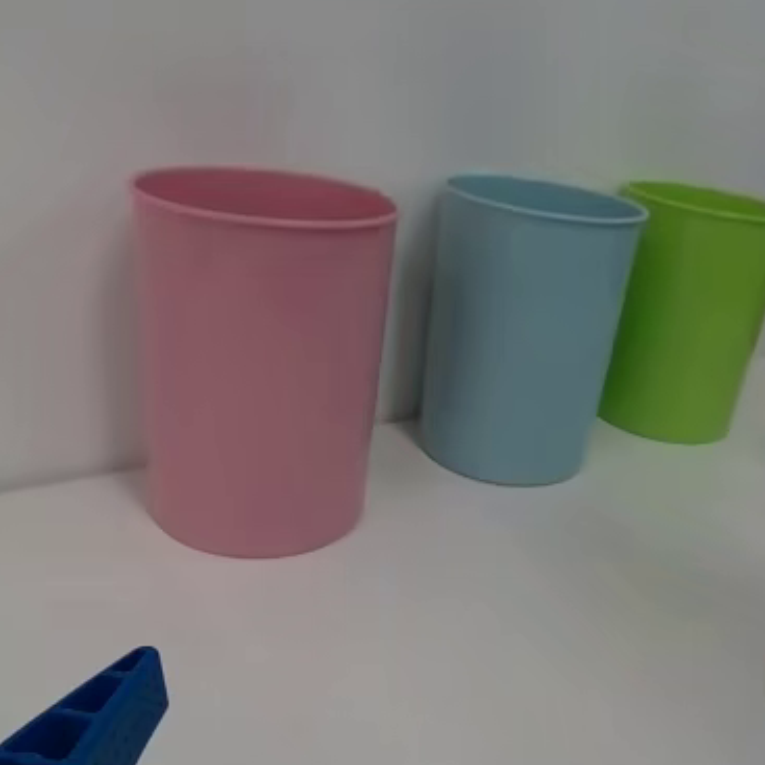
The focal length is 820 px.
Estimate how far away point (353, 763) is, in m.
0.388
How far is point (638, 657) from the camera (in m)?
0.481
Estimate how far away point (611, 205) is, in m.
0.673
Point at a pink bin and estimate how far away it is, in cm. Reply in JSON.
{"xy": [261, 330], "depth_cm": 44.4}
